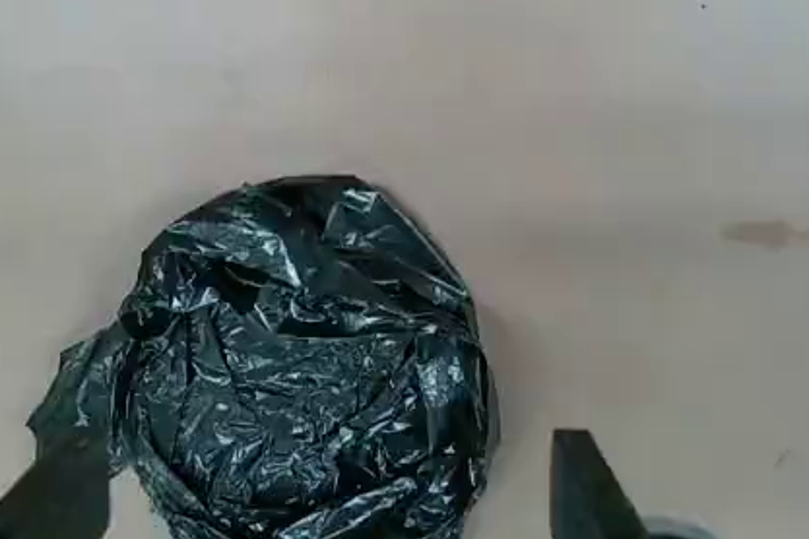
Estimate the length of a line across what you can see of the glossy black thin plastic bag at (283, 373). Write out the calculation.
Physical size: about 32.9 cm
Edges: (139, 267), (469, 509)
Size in the image = sqrt((469 - 139)^2 + (509 - 267)^2) = 409 px
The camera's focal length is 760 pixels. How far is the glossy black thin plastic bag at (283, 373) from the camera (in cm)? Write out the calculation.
Depth = focal length * physical size / size in the image = 760 * 32.9 / 409 = 61.1 cm
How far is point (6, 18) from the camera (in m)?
0.60
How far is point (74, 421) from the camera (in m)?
0.65
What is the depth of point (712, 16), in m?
0.59
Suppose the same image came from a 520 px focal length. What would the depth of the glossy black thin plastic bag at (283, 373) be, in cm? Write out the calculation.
Depth = focal length * physical size / size in the image = 520 * 32.9 / 409 = 41.8 cm
